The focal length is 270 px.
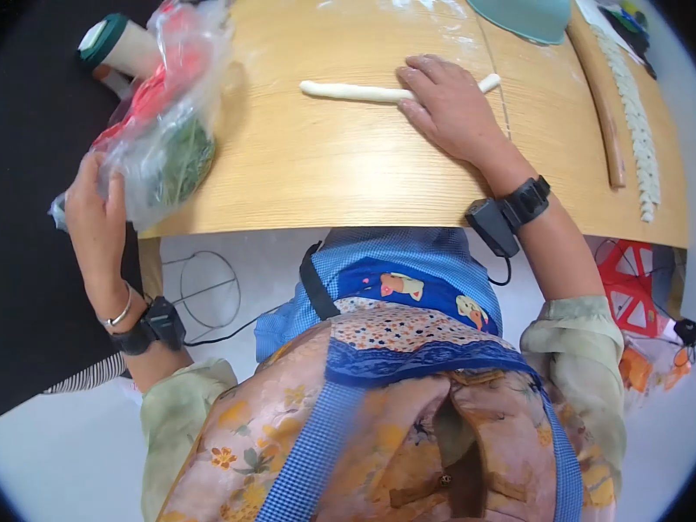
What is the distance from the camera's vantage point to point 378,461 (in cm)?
11.9

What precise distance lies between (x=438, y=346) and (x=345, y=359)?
0.260ft

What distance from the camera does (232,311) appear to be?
1053mm

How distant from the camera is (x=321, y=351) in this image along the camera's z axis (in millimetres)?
206

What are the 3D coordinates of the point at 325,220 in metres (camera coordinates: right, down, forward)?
(-0.025, -0.046, 0.308)

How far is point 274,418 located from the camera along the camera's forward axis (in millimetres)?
158

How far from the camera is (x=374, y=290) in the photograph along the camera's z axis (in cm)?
36.6

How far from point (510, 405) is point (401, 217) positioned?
22.1cm

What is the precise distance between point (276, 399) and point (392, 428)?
8.2cm

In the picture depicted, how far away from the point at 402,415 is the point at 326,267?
285 mm

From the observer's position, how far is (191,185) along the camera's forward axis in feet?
1.02

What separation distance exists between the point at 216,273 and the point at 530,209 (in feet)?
3.74

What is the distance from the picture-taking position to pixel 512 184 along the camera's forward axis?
225 mm

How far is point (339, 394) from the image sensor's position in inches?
6.93

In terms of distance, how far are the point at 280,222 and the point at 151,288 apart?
0.57 metres

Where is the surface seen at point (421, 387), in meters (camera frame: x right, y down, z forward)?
(0.051, 0.086, 0.165)

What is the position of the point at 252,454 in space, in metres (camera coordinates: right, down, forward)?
(-0.062, 0.126, 0.133)

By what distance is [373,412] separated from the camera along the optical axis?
15.0cm
